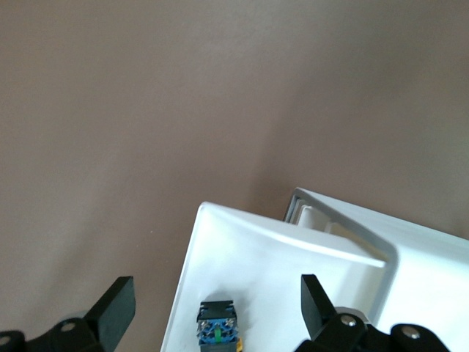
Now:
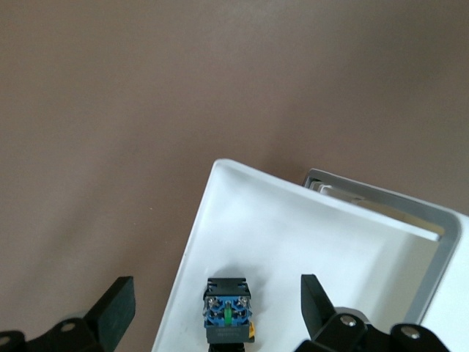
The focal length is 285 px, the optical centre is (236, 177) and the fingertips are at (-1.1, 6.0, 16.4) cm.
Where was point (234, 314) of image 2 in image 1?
[223, 333]
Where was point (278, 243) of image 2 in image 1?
[260, 270]
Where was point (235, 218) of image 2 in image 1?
[221, 250]
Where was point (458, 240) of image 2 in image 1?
[396, 266]
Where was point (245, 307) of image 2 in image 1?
[232, 327]
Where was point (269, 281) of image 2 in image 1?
[254, 302]
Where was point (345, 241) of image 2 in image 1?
[317, 265]
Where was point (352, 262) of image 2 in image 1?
[325, 282]
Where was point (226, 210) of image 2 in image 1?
[213, 245]
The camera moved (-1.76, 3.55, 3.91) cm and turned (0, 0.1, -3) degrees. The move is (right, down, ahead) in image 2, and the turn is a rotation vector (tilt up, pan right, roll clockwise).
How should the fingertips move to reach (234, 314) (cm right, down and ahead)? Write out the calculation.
Match in image 1: (223, 333)
Lens distortion: small
With the camera's turn undone = (223, 333) rotated by (0, -0.1, 3) degrees = (214, 332)
Disparity in x = 214 - 234 = -20 px
Pixels from centre = 214 - 236 = -22 px
Depth = (focal length * move right - pixels from centre * move ahead) / disparity = (285 * (-1.76) - (-22) * 3.91) / (-20) = (-501.6 - (-86.02)) / (-20) = -415.58 / (-20) = 20.8 cm
Right of the camera = (x - centre x) * depth / focal length = (234 - 236) * 20.8 / 285 = -0.1 cm
Down from the camera = (y - centre y) * depth / focal length = (314 - 177) * 20.8 / 285 = 10.0 cm
From the fingertips = (right, down, depth) - fingertips = (-0.1, 10.0, 20.8) - (-1.1, 6.0, 16.4) = (1.0, 4.0, 4.4) cm
Is that point where the fingertips would close? no
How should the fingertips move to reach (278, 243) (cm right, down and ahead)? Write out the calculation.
Match in image 1: (260, 270)
Lens distortion: small
With the camera's turn undone = (260, 270) rotated by (0, -0.1, 3) degrees = (255, 271)
Disparity in y = 271 - 243 = 28 px
Pixels from centre = 271 - 177 = 94 px
Depth = (focal length * move down - pixels from centre * move ahead) / disparity = (285 * 3.55 - 94 * 3.91) / 28 = (1011.75 - 367.54) / 28 = 644.21 / 28 = 23.0 cm
Right of the camera = (x - centre x) * depth / focal length = (278 - 236) * 23.0 / 285 = 3.4 cm
Down from the camera = (y - centre y) * depth / focal length = (243 - 177) * 23.0 / 285 = 5.3 cm
From the fingertips = (right, down, depth) - fingertips = (3.4, 5.3, 23.0) - (-1.1, 6.0, 16.4) = (4.5, -0.7, 6.6) cm
Is that point where the fingertips would close? no
